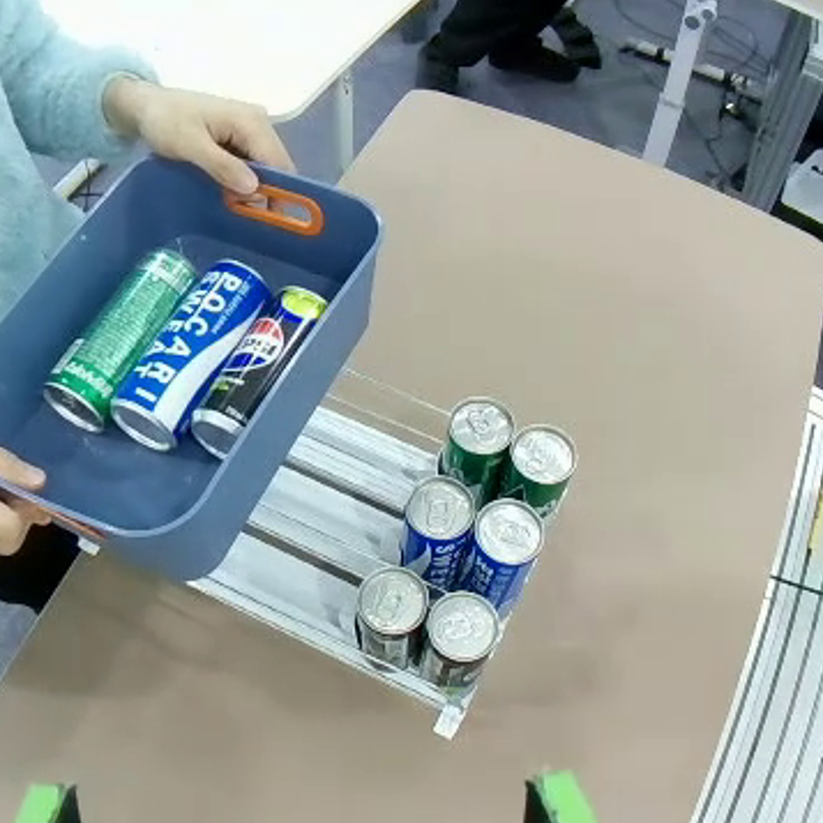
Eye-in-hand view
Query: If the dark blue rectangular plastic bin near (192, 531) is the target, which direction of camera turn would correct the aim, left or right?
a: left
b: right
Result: a
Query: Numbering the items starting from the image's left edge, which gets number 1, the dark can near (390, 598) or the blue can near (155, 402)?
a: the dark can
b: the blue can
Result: b
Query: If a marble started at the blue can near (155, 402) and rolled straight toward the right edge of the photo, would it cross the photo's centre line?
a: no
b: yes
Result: b
